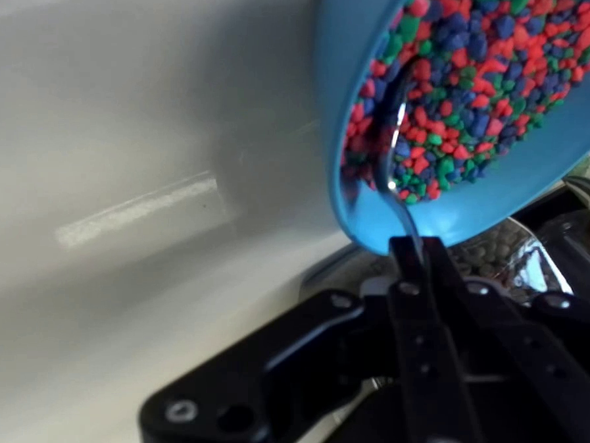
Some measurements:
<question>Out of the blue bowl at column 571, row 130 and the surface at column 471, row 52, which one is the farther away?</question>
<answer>That's the blue bowl at column 571, row 130.</answer>
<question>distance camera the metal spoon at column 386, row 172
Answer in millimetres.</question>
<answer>Around 181 millimetres.</answer>
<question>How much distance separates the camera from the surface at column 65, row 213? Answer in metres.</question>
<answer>That's 0.195 metres.</answer>
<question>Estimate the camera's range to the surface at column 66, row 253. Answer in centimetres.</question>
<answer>That's 21.0 centimetres.</answer>
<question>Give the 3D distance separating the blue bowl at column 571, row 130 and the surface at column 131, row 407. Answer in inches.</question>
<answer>They're about 12.6 inches apart.</answer>
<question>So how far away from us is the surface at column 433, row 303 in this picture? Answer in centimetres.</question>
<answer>I'd estimate 12.0 centimetres.</answer>
